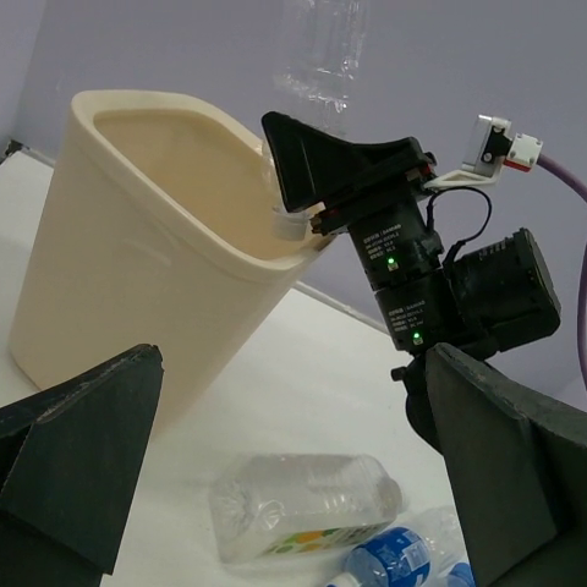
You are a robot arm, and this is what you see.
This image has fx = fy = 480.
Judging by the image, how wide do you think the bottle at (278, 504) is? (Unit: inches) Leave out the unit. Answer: 3.6
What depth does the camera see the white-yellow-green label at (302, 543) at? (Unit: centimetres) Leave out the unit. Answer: 44.4
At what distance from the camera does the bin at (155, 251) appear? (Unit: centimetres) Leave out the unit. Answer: 31.7
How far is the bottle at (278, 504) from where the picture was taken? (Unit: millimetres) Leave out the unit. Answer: 422
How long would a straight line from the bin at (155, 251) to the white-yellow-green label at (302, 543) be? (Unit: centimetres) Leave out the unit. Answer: 30.4
